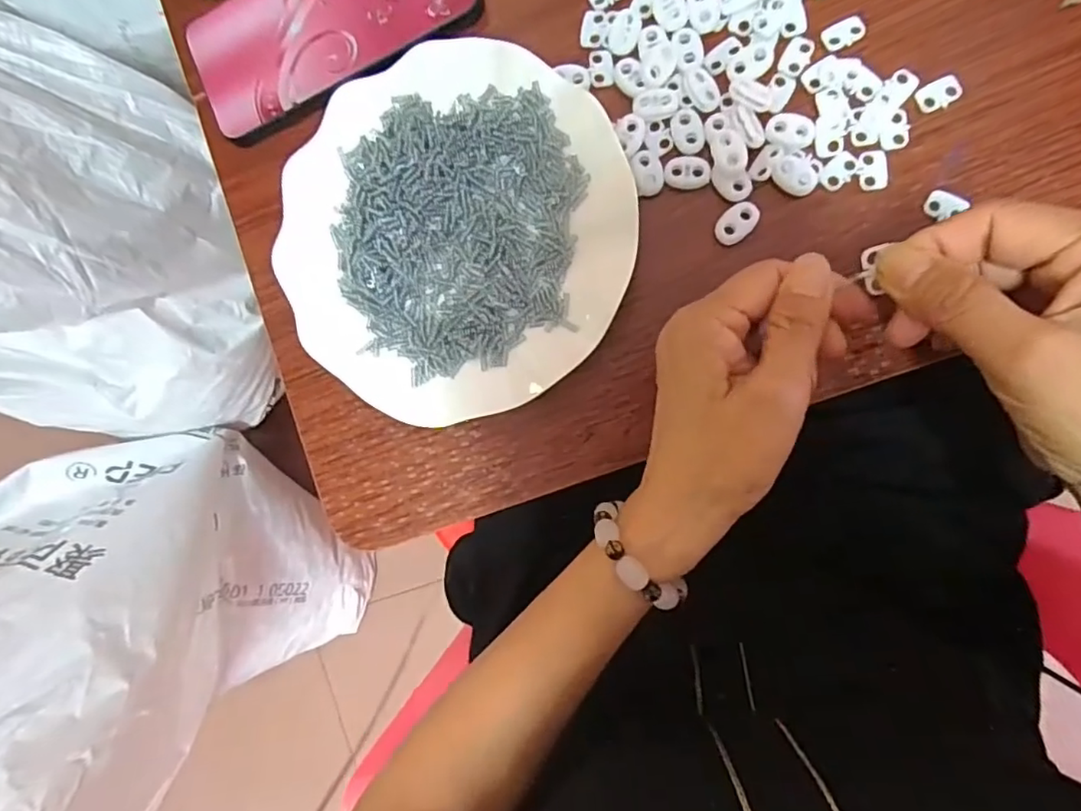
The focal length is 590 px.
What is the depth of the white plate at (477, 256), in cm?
30.8
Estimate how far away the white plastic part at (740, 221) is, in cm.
29.4
